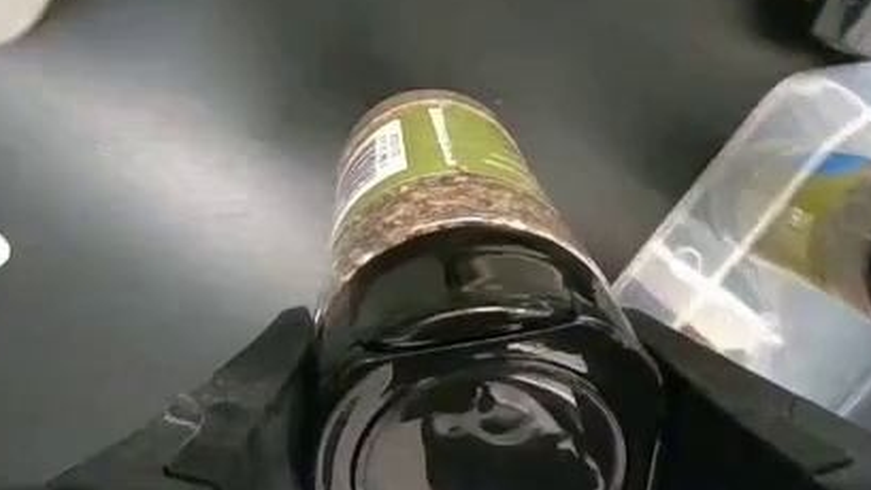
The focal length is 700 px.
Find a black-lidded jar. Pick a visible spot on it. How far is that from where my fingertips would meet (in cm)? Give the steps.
Where the fingertips would meet: pixel (480, 343), depth ≈ 10.9 cm
Black-lidded jar: pixel (490, 388), depth ≈ 7.5 cm
Forward = object depth - fingertip depth = 7.5 - 10.9 = -3.4 cm
Right of the fingertips ≈ -0.2 cm
Down from the fingertips ≈ -0.1 cm
Distance = sqrt(forward^2 + right^2 + down^2) = sqrt((-3.4)^2 + (-0.2)^2 + (-0.1)^2) = 3.4 cm
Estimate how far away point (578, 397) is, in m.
0.076
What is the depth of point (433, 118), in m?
0.139
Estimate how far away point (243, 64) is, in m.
0.240
